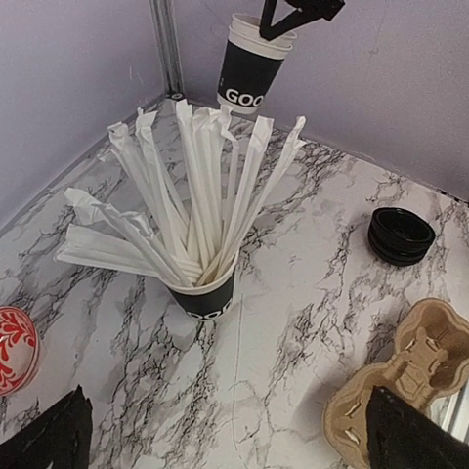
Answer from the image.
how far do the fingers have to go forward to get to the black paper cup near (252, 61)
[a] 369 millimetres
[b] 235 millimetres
[a]
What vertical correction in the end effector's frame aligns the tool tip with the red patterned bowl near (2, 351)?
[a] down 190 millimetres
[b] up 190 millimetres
[a]
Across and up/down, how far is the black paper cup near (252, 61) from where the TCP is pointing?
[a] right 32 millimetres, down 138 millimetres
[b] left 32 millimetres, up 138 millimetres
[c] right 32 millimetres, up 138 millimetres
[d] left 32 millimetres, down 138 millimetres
[c]
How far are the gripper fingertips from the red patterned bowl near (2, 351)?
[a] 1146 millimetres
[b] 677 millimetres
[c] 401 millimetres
[c]
